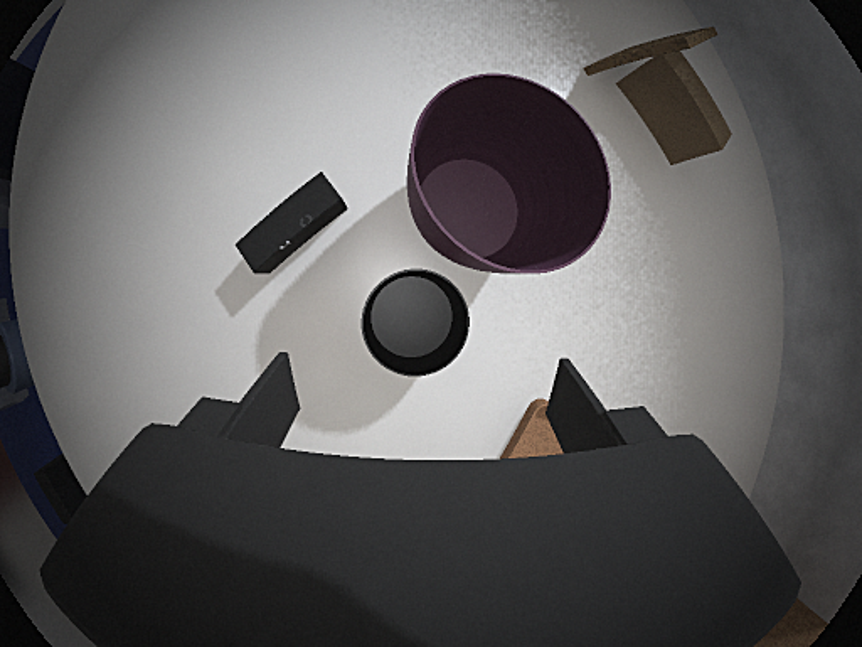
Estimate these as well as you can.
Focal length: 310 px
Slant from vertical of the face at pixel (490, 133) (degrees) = 8 deg
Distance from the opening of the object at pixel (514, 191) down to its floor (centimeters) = 7.9 cm
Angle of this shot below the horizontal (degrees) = 78 deg
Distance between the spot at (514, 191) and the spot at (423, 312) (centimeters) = 9.6 cm
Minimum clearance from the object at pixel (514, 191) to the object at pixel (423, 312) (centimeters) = 0.9 cm
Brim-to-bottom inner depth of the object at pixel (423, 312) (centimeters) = 2.6 cm
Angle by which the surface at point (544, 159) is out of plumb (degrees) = 6 deg
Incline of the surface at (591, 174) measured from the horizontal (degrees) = 89 deg
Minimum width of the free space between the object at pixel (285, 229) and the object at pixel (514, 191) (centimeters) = 3.4 cm
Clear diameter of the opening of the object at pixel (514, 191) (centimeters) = 8.1 cm
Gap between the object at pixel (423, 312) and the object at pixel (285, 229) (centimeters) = 4.7 cm
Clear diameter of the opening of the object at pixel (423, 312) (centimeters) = 5.3 cm
